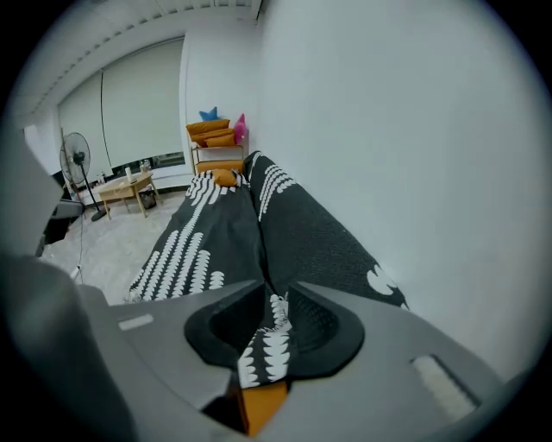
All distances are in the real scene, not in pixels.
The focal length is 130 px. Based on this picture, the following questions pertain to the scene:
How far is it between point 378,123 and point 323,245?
23.1cm

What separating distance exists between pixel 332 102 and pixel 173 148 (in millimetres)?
2261

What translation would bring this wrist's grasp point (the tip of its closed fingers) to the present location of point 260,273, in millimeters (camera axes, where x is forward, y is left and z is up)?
(312, 56, -132)

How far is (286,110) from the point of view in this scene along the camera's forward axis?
0.47m

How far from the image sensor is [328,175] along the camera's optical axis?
0.28 m

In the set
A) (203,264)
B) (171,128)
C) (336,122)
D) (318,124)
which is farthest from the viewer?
(171,128)

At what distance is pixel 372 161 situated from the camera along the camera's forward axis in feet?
0.56

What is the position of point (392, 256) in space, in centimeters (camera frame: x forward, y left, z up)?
(14.7, -16.0, -5.4)

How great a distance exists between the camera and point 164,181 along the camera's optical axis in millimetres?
1598

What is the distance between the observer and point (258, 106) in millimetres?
1235

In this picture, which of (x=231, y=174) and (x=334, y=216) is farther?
(x=231, y=174)

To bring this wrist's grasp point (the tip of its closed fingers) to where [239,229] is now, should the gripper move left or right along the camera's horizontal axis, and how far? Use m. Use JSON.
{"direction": "left", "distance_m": 0.185}

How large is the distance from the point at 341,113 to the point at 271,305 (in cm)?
50.2

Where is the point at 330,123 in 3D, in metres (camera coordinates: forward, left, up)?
(0.245, -0.116, 0.215)

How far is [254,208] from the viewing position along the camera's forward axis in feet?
2.38

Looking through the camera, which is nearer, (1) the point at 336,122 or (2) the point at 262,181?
(1) the point at 336,122

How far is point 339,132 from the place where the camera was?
0.23 m

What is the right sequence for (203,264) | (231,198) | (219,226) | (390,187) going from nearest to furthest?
(390,187), (203,264), (219,226), (231,198)

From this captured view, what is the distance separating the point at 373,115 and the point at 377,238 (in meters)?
0.20

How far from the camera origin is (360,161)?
0.630 feet

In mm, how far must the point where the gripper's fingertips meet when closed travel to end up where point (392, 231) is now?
175

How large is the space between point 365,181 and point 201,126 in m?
1.75

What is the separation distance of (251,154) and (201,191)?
0.63m

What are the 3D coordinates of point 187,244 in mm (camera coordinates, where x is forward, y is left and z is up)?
(481, 392, -111)

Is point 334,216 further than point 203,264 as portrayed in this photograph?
No

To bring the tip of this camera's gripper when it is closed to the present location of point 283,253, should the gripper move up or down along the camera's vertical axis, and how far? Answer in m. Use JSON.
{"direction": "down", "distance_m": 0.046}

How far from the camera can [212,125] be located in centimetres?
122.6
